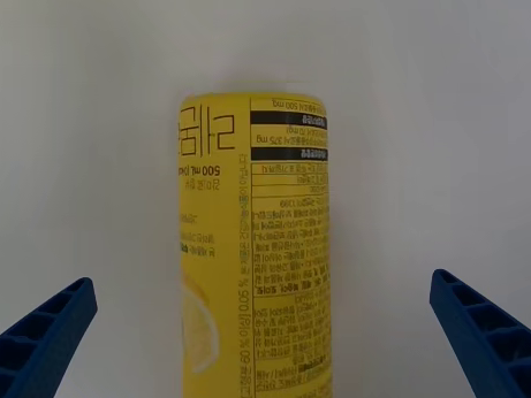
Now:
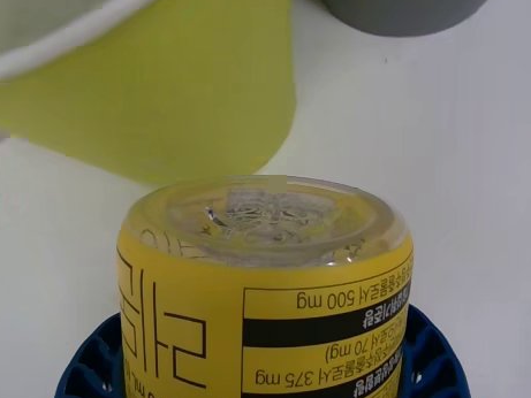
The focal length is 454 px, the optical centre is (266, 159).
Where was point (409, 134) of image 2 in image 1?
out of view
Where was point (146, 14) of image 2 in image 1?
out of view
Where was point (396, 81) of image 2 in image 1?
out of view
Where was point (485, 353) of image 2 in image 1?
[428, 157]
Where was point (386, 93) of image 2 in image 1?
out of view
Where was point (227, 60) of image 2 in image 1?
out of view
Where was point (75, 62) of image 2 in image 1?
out of view
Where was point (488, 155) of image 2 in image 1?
out of view
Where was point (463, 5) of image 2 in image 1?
out of view
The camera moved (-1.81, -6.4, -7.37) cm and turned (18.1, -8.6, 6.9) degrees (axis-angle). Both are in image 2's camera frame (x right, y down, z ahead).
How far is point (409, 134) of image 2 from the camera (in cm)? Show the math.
Match in image 1: out of view, so can't triangulate
Depth by eye ≈ 33.5 cm
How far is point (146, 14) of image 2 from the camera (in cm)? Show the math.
Match in image 1: out of view, so can't triangulate
Depth by eye ≈ 12.9 cm
